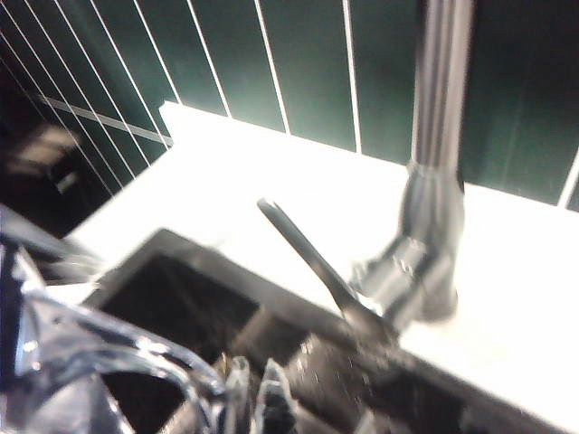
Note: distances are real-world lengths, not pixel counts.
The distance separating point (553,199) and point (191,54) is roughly 334 millimetres.
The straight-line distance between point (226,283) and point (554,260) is 257 millimetres.
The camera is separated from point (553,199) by 280 millimetres.
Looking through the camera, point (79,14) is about 467 millimetres away.
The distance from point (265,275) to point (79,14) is 372 millimetres.
